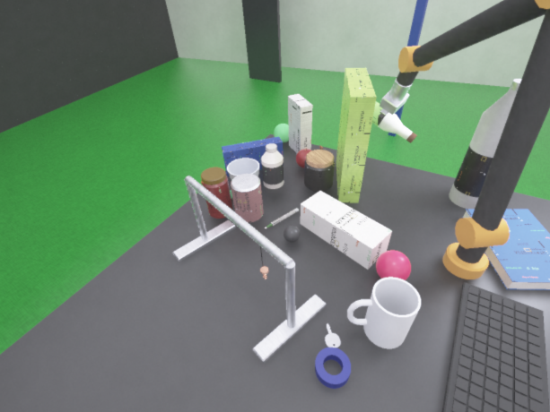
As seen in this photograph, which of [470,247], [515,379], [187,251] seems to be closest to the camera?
[515,379]

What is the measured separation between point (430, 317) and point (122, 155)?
7.677 feet

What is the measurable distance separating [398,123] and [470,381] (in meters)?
0.733

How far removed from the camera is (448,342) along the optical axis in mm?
531

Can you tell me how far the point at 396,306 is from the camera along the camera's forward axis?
55.3 centimetres

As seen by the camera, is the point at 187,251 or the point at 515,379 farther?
the point at 187,251

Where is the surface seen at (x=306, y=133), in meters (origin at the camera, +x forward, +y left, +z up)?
(0.959, -0.100, 0.230)

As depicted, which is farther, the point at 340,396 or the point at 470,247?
the point at 470,247

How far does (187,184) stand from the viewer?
2.046 ft

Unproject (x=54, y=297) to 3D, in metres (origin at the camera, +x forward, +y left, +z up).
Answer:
(1.359, 0.989, -0.412)

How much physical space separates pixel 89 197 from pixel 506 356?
212.8cm

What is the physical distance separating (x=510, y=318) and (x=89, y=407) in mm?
729

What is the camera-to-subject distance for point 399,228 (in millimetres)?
745

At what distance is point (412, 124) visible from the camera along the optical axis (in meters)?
2.469

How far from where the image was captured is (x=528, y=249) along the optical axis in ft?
2.118

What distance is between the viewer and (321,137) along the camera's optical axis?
2369mm

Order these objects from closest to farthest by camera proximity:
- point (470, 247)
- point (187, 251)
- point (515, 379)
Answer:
point (515, 379), point (470, 247), point (187, 251)

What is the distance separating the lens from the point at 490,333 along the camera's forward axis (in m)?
0.523

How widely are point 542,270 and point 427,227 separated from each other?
0.225 meters

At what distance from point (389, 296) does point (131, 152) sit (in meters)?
2.287

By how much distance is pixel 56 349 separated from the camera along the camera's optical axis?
1.822 ft

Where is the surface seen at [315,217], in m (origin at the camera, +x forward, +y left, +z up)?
(0.710, -0.095, -0.026)
